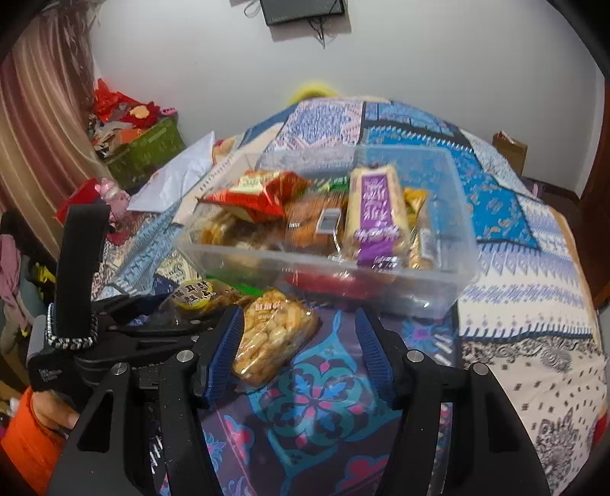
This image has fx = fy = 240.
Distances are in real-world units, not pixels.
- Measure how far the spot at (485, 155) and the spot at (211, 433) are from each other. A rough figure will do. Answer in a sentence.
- I get 22 inches.
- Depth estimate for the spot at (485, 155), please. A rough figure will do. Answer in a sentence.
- The depth is 12 inches.
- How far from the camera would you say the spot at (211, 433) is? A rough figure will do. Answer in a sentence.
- I'd say 5 inches.
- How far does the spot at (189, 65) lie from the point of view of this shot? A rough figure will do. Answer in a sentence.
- It's about 39 inches away.
